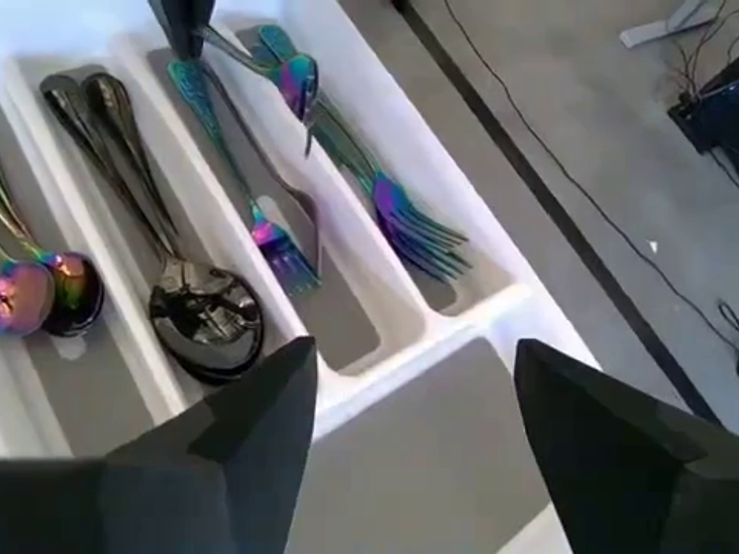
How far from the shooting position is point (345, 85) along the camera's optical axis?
1.017ft

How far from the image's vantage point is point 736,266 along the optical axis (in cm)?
178.2

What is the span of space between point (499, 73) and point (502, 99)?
12.5 centimetres

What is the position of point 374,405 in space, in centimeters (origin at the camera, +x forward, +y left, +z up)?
(26.5, -0.3, -6.8)

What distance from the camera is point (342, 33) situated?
1.001 ft

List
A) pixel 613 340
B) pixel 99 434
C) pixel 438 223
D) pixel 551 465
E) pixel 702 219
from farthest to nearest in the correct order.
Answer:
pixel 702 219 → pixel 613 340 → pixel 438 223 → pixel 99 434 → pixel 551 465

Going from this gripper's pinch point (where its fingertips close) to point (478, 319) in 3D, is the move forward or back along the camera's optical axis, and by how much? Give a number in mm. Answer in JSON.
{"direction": "forward", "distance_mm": 151}

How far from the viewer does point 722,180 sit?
194.3cm

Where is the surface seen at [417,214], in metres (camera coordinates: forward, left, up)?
(0.300, -0.029, 0.037)

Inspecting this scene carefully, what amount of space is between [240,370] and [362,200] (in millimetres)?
133

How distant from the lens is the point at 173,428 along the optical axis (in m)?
0.07

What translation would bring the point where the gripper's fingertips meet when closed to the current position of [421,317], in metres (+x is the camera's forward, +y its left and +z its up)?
(0.139, -0.014, -0.002)

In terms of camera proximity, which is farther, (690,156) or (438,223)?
(690,156)

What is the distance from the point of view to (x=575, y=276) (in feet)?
5.20

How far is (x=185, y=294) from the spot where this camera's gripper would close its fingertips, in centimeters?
15.5

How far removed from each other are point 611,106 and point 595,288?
824 mm

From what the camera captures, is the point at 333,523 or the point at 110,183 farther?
the point at 110,183

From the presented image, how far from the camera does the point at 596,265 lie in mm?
1624

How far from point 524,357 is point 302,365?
0.04 meters

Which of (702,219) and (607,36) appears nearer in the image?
(702,219)

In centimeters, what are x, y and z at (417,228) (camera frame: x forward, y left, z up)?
(29.5, -2.9, 2.9)

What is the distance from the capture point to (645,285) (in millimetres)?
1646

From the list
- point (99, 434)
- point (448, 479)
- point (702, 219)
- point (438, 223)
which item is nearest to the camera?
point (99, 434)

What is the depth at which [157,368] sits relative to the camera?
20.8cm

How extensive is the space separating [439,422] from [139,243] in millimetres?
185

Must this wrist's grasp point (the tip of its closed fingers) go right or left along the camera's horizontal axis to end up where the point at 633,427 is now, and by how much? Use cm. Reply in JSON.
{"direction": "right", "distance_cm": 2.4}

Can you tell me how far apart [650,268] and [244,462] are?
1884 millimetres
